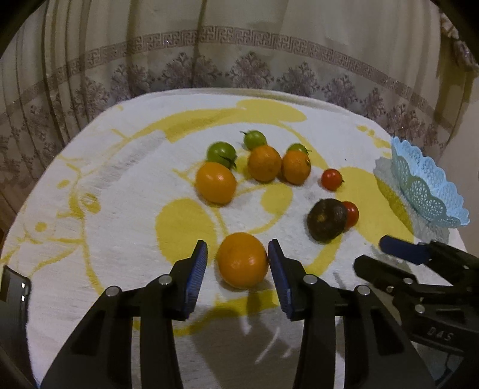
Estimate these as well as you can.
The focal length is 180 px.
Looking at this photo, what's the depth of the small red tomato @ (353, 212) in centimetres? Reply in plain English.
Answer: The small red tomato @ (353, 212) is at a depth of 15.9 cm.
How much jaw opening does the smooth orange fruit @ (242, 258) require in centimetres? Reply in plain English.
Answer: The smooth orange fruit @ (242, 258) has a width of 3.4 cm.
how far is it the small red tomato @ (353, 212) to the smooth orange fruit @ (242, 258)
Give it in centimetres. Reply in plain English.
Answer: The smooth orange fruit @ (242, 258) lies at a distance from the small red tomato @ (353, 212) of about 12.4 cm.
